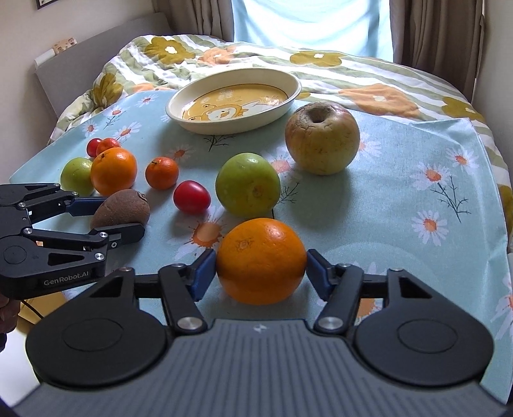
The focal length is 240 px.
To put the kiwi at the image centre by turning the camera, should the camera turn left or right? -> left
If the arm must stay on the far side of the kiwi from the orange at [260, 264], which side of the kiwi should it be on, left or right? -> left
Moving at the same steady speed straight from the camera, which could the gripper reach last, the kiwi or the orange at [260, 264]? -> the kiwi
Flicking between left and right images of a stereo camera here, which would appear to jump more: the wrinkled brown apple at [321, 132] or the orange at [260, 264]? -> the orange
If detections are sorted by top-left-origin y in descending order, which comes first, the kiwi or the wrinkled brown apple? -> the kiwi
